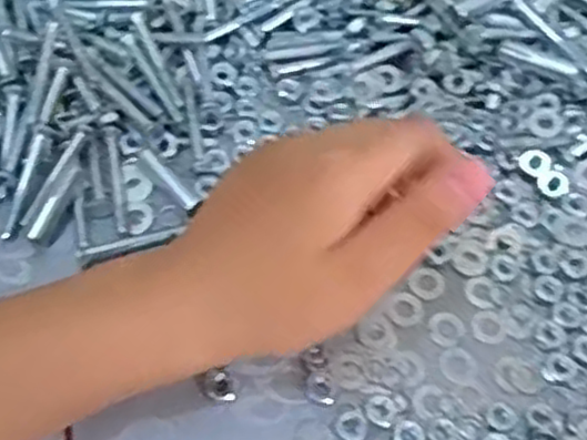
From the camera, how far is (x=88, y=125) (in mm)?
385

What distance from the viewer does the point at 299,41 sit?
1.426ft

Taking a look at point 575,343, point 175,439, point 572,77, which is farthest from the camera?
point 572,77

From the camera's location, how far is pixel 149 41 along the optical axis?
0.417 meters

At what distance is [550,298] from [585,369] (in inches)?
1.37

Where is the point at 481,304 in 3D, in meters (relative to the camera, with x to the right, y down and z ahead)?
(0.085, 0.039, 0.384)

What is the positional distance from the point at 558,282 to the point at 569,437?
7.3 centimetres

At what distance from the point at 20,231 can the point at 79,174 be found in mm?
37

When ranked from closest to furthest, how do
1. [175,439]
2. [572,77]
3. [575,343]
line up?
[175,439] < [575,343] < [572,77]

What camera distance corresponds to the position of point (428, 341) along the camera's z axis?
37.1 centimetres

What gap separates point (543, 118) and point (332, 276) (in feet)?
0.648

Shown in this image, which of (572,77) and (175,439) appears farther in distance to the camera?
(572,77)

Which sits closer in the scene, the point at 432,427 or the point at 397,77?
the point at 432,427

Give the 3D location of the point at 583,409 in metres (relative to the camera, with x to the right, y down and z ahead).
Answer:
(0.122, 0.081, 0.360)

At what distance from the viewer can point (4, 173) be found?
371 mm

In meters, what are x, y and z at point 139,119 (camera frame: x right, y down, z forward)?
(-0.076, -0.049, 0.396)

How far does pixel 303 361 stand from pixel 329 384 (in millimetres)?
15

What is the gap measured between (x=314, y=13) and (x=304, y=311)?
21.4 centimetres

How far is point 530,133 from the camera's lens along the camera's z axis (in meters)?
0.418

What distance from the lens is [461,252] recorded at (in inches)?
15.50

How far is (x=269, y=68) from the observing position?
1.403 ft

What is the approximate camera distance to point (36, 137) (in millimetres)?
378
